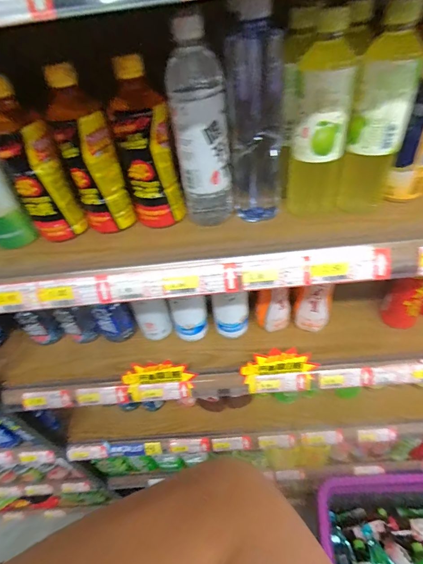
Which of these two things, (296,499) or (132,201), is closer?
(132,201)

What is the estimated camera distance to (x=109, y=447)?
78.9cm

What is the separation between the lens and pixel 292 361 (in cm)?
55.8

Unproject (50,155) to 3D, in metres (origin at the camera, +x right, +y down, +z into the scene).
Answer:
(-0.198, -0.154, 0.401)

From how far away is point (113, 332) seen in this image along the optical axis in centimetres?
63.6

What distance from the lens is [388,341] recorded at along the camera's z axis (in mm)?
610

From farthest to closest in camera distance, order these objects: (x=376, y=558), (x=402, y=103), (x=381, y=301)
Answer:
1. (x=376, y=558)
2. (x=381, y=301)
3. (x=402, y=103)

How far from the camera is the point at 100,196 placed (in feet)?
1.433

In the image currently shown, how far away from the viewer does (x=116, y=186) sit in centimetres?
43.6

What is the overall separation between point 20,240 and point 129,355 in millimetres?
320

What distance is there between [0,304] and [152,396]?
0.308 meters

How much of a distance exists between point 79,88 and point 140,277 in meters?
0.220

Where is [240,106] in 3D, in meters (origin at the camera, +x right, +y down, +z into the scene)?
(0.035, -0.204, 0.380)

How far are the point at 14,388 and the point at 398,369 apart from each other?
73.6 centimetres

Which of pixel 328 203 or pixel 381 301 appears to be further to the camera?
pixel 381 301

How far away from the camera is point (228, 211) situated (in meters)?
0.456

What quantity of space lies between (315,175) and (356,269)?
142 millimetres

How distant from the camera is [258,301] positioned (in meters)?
0.606

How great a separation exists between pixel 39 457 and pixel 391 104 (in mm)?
1057

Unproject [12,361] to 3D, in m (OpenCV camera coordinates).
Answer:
(-0.417, 0.168, 0.660)

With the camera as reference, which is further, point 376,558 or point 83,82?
point 376,558

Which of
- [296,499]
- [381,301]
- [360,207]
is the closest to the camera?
[360,207]

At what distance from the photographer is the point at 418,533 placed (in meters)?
0.984
